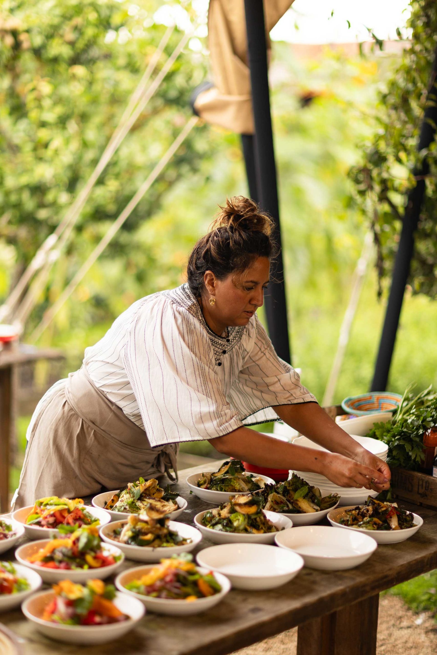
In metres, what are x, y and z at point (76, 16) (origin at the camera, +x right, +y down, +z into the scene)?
(-1.12, -2.44, 5.09)

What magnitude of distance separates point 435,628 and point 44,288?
446 cm

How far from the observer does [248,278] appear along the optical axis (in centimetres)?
184

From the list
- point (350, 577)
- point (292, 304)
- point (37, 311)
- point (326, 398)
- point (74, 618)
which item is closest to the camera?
point (74, 618)

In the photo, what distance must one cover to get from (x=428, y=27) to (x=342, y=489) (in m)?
2.41

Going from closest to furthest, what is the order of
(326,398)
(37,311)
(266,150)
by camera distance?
(266,150), (326,398), (37,311)

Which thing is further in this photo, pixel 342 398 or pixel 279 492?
pixel 342 398

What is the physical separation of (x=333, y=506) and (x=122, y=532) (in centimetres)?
63

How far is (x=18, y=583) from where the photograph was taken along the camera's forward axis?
4.13 ft

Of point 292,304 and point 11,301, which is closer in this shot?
point 11,301

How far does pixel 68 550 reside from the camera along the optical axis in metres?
1.34

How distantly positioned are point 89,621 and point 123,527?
42 centimetres

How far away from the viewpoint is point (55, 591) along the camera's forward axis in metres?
1.18

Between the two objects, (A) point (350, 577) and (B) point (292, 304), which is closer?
(A) point (350, 577)

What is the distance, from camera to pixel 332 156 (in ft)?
25.6

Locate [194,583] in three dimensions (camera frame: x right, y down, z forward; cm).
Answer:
(-5, 50, 126)

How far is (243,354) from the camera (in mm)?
2121

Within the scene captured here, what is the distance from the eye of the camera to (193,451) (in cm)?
627

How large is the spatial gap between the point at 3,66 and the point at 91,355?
400 cm

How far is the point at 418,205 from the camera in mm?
3295

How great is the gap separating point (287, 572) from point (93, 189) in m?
4.89

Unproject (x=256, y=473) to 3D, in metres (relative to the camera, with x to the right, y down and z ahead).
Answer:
(0.12, 0.47, 2.09)

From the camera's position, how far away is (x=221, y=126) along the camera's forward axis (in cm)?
316
